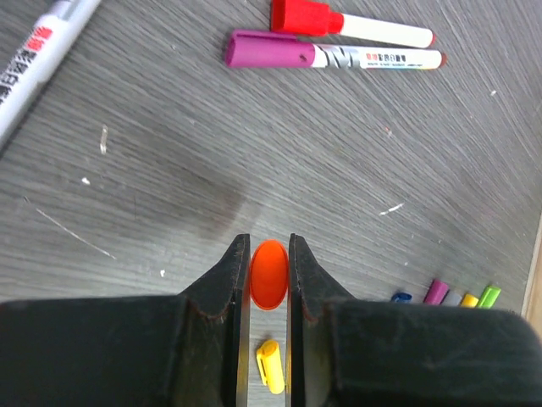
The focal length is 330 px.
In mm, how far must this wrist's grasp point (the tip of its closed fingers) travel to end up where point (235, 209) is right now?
29

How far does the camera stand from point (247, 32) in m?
0.136

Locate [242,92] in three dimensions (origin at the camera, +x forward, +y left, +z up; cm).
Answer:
(14.9, 1.3, 5.0)

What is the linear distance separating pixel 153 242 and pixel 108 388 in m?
0.128

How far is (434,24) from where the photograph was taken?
0.195m

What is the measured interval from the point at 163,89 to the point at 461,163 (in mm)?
233

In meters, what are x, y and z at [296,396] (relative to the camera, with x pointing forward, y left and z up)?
(0.080, -0.006, -0.046)

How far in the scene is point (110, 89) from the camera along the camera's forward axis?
0.402ft

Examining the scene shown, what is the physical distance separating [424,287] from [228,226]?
216 millimetres

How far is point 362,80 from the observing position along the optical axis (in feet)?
0.597

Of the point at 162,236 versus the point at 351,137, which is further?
the point at 351,137

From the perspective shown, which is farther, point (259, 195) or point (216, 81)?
point (259, 195)

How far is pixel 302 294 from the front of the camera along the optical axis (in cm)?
8.2

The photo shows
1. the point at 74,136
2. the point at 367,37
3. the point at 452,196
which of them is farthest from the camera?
the point at 452,196

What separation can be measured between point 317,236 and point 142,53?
0.443 feet

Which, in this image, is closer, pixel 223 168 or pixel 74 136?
pixel 74 136

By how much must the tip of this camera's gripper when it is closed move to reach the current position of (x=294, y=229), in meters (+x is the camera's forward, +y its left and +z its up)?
(0.044, -0.016, 0.003)

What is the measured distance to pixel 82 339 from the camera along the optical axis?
1.25 inches

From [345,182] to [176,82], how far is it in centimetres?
11.4

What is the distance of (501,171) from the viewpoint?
29.9 centimetres

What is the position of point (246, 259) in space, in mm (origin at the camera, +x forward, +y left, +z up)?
(112, 8, -19)

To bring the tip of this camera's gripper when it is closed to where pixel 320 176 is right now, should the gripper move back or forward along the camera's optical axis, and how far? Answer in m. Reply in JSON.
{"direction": "forward", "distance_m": 0.041}

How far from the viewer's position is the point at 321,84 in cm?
16.9

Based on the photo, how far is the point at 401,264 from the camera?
266 mm

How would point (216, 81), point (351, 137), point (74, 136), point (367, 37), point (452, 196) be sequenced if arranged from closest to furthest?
point (74, 136)
point (216, 81)
point (367, 37)
point (351, 137)
point (452, 196)

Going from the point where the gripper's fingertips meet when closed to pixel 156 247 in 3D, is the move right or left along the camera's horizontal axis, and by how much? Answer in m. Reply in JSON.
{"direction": "left", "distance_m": 0.051}

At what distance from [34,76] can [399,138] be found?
7.57 inches
